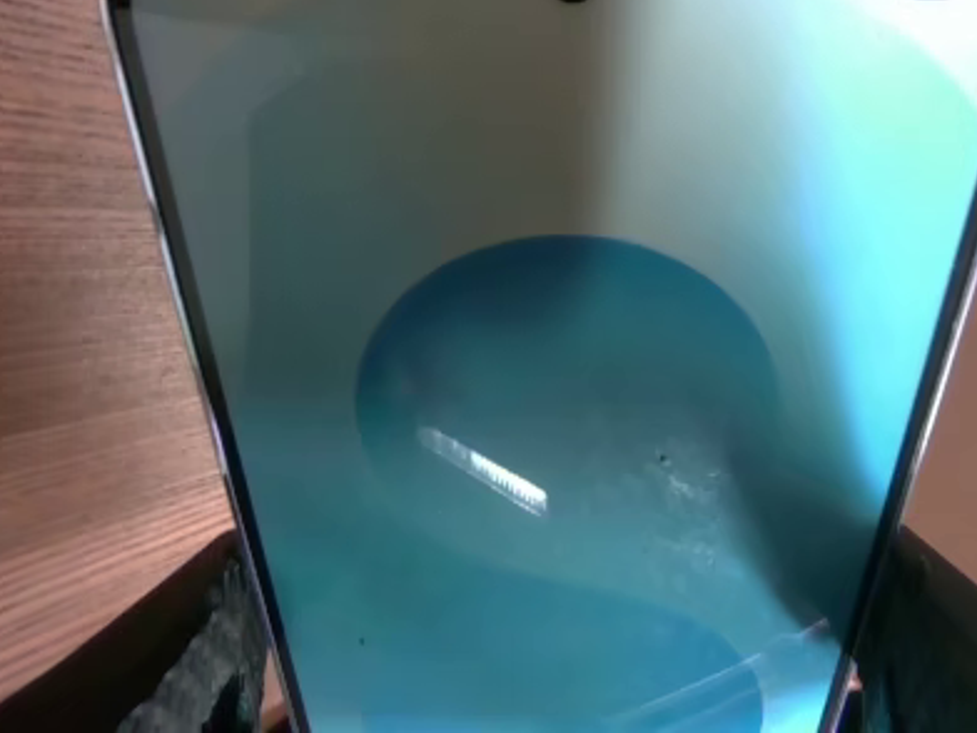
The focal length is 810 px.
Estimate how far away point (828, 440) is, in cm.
8.3
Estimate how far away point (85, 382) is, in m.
0.213
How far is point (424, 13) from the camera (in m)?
0.065
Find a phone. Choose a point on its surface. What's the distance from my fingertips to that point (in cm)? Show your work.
Where the fingertips would meet: pixel (554, 572), depth: about 9.5 cm
Phone: pixel (574, 143), depth: about 7.0 cm
Forward = object depth - fingertip depth = 7.0 - 9.5 = -2.5 cm
Right of the fingertips: about 0.2 cm
Down from the fingertips: about -4.6 cm
Straight-line distance = sqrt(forward^2 + right^2 + down^2) = sqrt((-2.5)^2 + 0.2^2 + (-4.6)^2) = 5.2 cm
